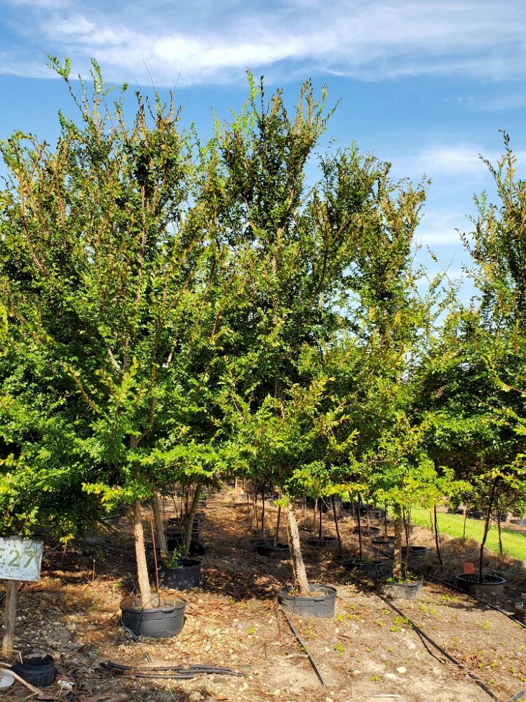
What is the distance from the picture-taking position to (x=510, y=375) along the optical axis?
31.5ft

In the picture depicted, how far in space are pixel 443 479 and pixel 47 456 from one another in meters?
6.73

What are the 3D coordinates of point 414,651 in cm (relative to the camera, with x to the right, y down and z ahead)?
(249, 492, 891)

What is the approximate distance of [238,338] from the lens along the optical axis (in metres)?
9.57

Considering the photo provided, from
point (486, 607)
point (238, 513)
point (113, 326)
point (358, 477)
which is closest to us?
point (113, 326)

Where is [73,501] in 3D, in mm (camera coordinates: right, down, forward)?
(-3228, 2560, 9242)

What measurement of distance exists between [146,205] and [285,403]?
171 inches

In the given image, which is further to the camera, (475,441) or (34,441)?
(475,441)

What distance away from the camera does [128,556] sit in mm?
13766

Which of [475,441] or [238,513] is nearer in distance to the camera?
[475,441]

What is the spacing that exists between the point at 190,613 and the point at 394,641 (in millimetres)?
3656

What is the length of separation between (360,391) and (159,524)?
5.27 m

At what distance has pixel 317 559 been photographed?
621 inches

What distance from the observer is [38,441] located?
8266 mm

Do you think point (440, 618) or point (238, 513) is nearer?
point (440, 618)

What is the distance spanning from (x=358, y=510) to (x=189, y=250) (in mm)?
9059

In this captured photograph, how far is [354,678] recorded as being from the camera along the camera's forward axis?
7.80 metres

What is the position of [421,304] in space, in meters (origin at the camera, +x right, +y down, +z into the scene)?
(3.52, -1.04, 12.08)

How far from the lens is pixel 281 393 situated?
10461mm

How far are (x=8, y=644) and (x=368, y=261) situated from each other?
9.42 metres

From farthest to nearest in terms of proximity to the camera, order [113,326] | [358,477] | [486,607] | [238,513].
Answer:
[238,513] → [486,607] → [358,477] → [113,326]

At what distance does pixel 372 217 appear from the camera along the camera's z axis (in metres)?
11.5

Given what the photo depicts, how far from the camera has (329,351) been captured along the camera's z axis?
29.0ft
